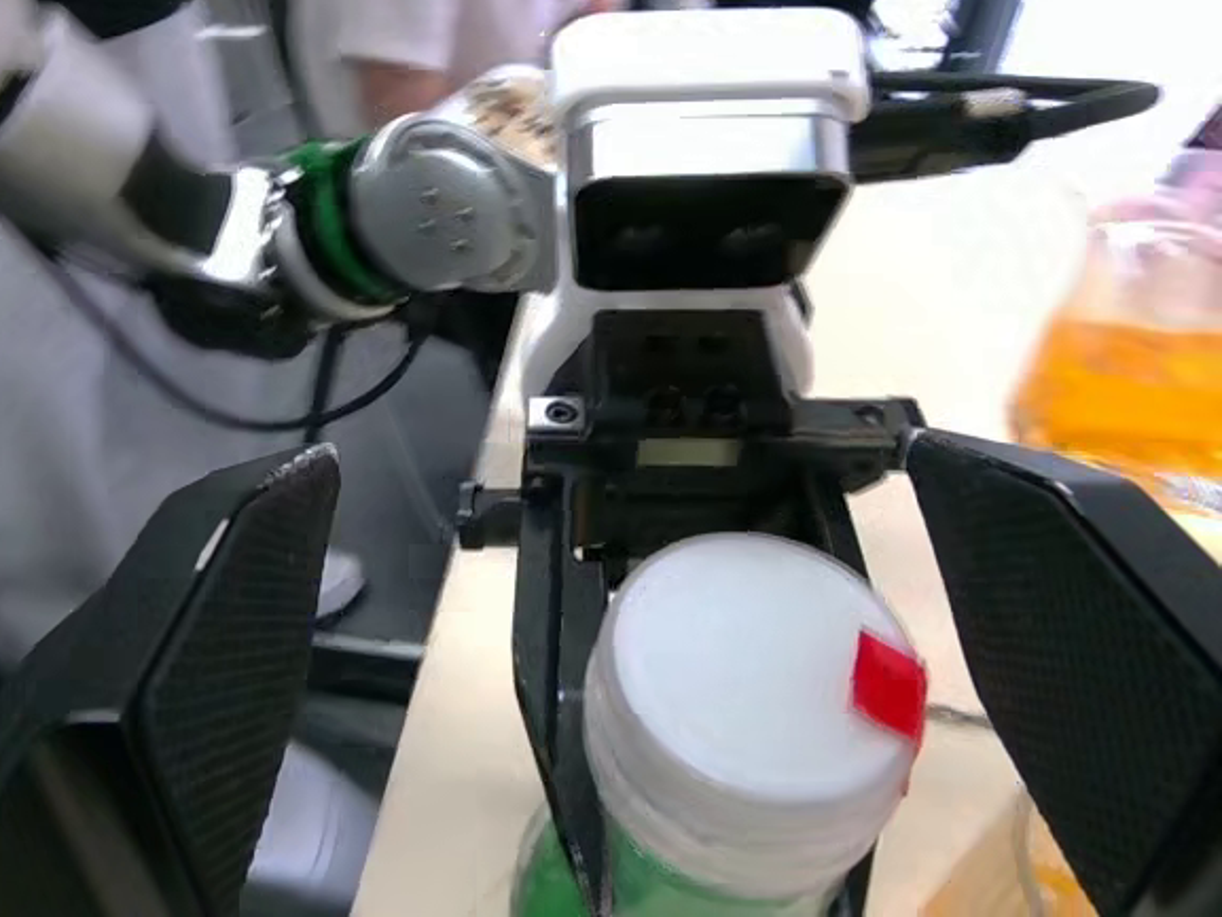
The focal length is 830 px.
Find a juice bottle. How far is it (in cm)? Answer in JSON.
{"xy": [727, 738], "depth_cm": 8.4}
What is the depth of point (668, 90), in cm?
11.3
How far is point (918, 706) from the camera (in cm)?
8.7
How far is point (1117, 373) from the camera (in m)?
0.352
